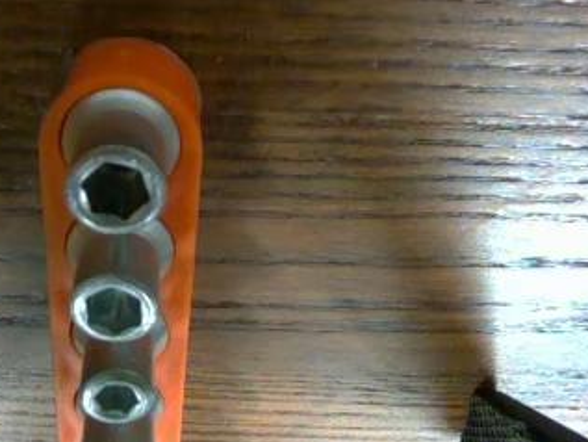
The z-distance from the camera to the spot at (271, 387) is 10 centimeters.
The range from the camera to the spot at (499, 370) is 10 centimeters.
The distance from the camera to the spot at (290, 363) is 9 centimeters.
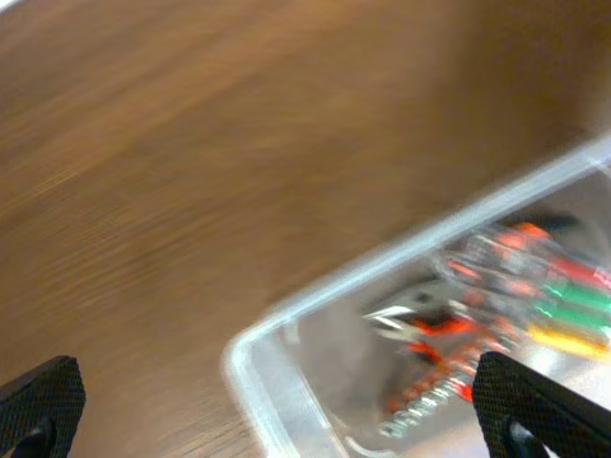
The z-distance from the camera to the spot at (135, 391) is 34 centimeters.
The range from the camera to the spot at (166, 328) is 34 centimeters.
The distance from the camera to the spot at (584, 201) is 32 centimeters.
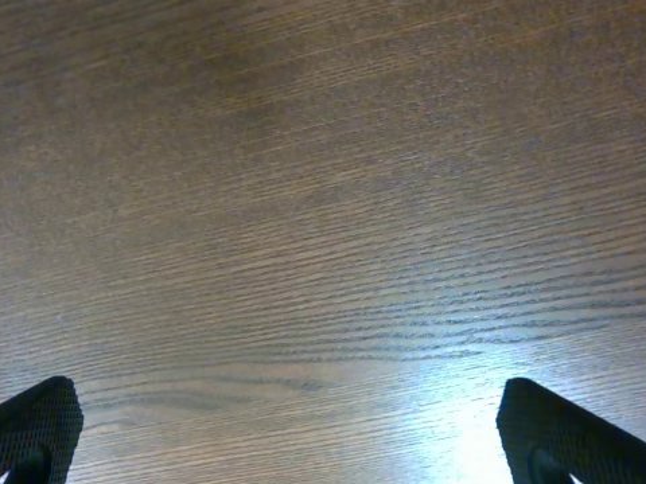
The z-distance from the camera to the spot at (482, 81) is 19 centimeters.
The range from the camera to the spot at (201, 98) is 19 centimeters.
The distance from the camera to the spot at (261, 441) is 22 centimeters.
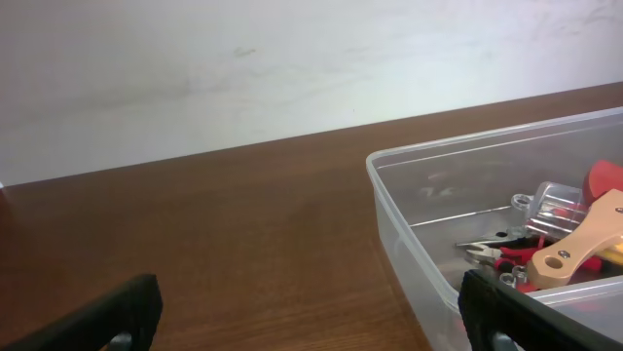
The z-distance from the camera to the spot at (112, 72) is 54 centimeters.
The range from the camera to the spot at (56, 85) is 53 centimeters.
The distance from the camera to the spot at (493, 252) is 30 centimeters.
